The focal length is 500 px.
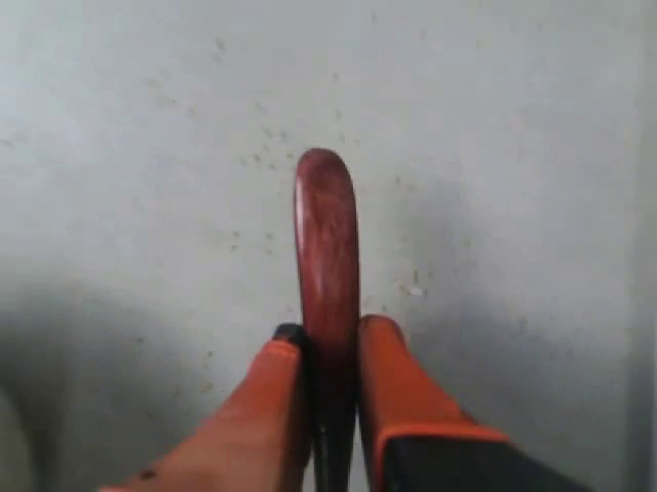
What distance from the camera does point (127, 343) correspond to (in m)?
0.16

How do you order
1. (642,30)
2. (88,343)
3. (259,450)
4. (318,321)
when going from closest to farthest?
(259,450) < (318,321) < (642,30) < (88,343)

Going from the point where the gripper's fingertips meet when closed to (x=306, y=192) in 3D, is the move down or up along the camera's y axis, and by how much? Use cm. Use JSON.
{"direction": "up", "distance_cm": 4.0}

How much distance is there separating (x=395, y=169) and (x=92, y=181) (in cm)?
9.2

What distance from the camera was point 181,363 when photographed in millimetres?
163

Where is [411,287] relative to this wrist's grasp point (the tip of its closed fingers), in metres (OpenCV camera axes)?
(0.024, -0.014, 0.036)

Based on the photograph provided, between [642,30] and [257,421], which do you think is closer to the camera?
[257,421]

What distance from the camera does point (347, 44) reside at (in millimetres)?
145

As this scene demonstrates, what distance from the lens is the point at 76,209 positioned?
15.6 centimetres

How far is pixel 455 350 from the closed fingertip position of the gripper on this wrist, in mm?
54

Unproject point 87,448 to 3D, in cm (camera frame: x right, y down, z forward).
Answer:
(-7.9, 7.4, 16.8)

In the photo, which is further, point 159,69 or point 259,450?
point 159,69

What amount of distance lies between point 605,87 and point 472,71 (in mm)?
37

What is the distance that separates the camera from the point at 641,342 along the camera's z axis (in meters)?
0.15

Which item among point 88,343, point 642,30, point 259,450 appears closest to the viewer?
point 259,450

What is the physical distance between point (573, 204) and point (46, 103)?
15.8 centimetres

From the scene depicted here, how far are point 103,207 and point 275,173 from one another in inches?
2.13

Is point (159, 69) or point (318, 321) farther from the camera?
point (159, 69)

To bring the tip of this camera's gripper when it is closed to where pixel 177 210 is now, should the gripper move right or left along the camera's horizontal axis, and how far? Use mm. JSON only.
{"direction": "left", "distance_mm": 47}

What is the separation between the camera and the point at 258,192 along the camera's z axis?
0.504 feet

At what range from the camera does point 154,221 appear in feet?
0.51

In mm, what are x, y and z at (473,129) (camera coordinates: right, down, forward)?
(43, -28, 148)

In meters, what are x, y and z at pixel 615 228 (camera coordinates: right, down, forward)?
(0.085, 0.001, 0.151)

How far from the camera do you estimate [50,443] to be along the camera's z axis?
168mm

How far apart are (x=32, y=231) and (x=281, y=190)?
79 mm

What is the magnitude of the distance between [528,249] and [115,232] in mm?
126

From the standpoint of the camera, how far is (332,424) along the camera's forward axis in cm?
10.6
